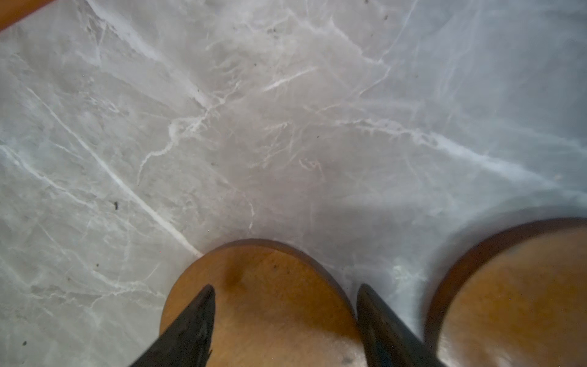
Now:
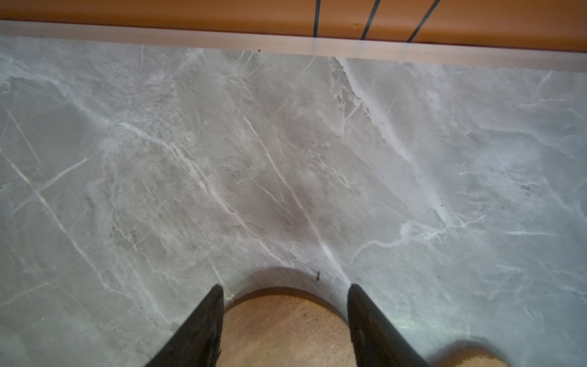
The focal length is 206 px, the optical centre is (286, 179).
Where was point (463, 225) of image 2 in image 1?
[222, 101]
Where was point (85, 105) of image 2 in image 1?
out of view
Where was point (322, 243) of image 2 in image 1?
[111, 174]
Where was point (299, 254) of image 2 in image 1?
[98, 192]
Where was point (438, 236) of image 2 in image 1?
[202, 123]
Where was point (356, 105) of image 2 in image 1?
[103, 28]
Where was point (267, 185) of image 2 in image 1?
[59, 140]
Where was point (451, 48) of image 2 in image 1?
out of view
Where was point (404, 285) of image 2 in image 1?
[185, 185]
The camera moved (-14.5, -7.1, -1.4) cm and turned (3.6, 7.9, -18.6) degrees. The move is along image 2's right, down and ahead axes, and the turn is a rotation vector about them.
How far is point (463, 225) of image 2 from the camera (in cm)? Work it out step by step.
Same point in image 1: (222, 101)
Lens distortion: small
Corrected for the turn = (222, 101) rotated by (-3.6, -7.9, 18.6) degrees = (219, 91)
Parallax in x = 219 − 463 = -244 px
Pixels from centre = 219 − 286 = -67 px
Depth = (focal length × move right − pixels from centre × move ahead) ÷ parallax = (206 × (-14.5) − (-67) × (-1.4)) ÷ (-244) = (-2987 − 93.8) ÷ (-244) = -3080.8 ÷ (-244) = 12.6 cm
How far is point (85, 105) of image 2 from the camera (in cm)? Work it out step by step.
Same point in image 1: out of view, so can't triangulate
Depth by eye ≈ 14.8 cm
